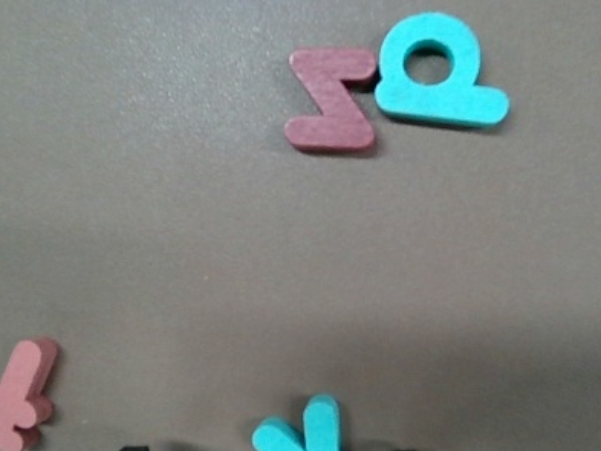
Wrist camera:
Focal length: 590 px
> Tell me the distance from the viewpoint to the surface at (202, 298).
Roughly 16.2 centimetres.
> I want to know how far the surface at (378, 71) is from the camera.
About 15.0 centimetres from the camera.
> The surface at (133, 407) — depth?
The surface at (133, 407) sits about 16.6 centimetres away.
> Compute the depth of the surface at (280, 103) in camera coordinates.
Close to 15.8 centimetres.
